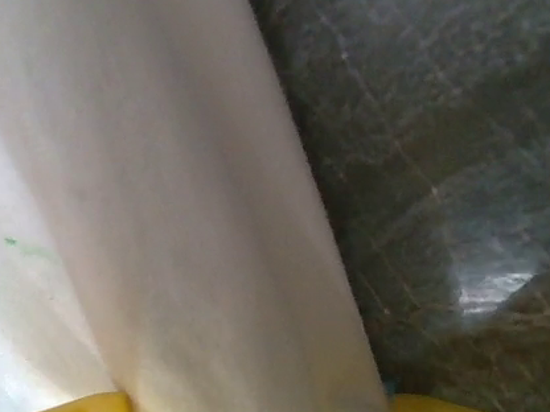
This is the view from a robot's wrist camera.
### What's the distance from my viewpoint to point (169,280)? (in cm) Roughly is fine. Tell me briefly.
About 8 cm from the camera.

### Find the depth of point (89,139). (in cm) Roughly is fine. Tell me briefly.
Approximately 8 cm.

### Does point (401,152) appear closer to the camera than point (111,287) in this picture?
Yes.

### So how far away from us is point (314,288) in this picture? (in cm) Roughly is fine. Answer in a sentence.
That's 8 cm.

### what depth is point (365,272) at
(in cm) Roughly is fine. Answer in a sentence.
The depth is 8 cm.

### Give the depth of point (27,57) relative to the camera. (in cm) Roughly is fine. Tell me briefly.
8 cm.

